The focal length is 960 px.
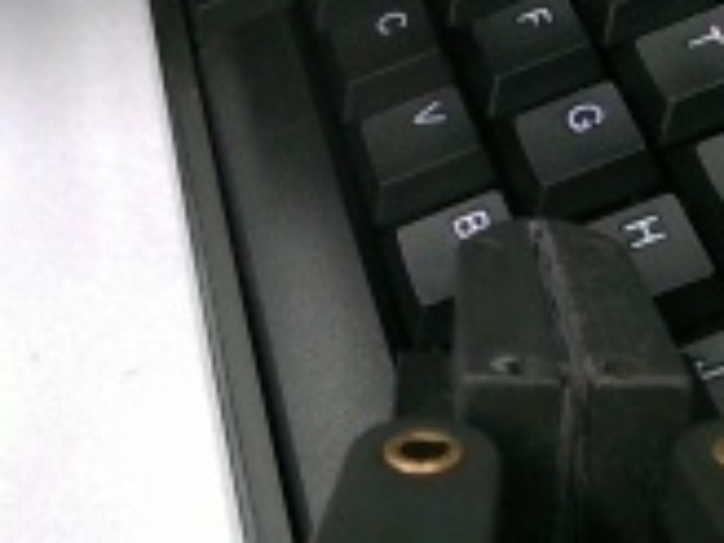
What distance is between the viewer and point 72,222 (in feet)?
0.531

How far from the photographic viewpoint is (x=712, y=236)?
113 millimetres

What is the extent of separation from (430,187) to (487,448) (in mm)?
63

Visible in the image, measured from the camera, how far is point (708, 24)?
0.404ft

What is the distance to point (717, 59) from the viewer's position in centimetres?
12.0

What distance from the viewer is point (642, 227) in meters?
0.113

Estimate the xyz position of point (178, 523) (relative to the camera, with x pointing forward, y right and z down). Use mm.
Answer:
(132, -24, 33)

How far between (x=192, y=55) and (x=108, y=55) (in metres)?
0.031

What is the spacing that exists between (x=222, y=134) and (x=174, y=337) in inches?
1.22

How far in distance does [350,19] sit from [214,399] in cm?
5.9

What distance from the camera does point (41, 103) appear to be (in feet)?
0.583

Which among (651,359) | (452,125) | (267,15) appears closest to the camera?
(651,359)

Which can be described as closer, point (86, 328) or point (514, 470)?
point (514, 470)

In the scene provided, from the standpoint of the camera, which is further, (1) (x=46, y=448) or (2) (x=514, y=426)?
(1) (x=46, y=448)

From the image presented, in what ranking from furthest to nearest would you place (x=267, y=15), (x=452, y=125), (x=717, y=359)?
(x=267, y=15), (x=452, y=125), (x=717, y=359)

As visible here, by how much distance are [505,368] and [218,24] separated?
9.8 centimetres

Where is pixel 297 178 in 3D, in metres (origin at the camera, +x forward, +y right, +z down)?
(0.134, -0.009, -0.013)

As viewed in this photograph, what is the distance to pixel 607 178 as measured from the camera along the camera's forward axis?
0.118m

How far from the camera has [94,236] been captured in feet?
0.522

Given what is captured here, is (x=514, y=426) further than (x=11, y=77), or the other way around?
(x=11, y=77)

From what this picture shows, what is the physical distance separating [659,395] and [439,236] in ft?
0.180

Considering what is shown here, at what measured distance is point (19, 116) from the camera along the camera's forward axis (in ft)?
0.582

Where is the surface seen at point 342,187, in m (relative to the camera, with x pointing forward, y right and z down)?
(0.131, -0.002, -0.012)
